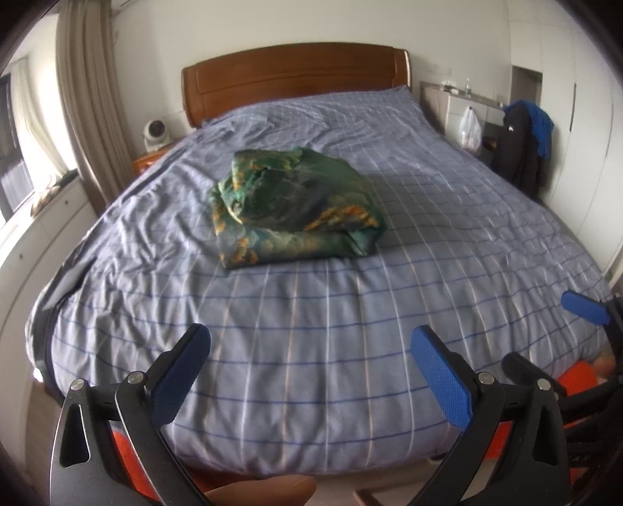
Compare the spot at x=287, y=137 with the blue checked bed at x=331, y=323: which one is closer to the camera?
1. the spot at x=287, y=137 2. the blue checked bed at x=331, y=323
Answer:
2.
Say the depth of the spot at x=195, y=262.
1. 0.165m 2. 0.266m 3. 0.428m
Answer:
3.
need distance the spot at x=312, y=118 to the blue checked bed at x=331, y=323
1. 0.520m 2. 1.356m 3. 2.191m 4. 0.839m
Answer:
2.
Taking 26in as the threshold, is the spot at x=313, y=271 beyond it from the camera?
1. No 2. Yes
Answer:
1.
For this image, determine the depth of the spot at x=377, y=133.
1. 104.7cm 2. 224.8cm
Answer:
1.
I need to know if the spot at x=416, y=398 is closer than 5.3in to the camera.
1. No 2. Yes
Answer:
1.
